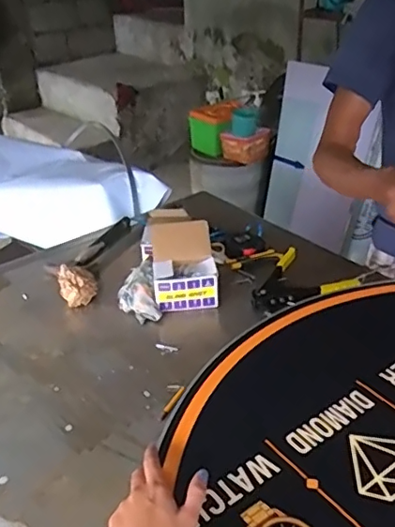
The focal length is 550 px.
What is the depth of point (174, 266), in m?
1.12
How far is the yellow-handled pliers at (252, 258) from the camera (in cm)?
126.6
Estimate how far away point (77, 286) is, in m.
1.16
